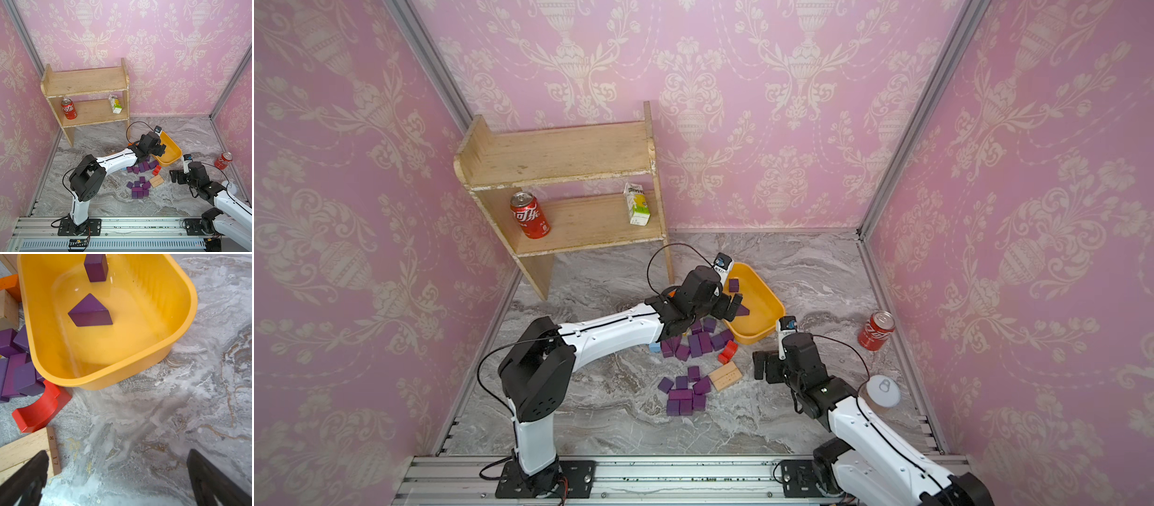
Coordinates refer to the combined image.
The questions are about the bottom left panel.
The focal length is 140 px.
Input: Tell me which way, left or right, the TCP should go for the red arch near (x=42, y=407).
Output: left
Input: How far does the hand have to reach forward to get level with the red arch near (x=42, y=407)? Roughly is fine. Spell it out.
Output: eight centimetres
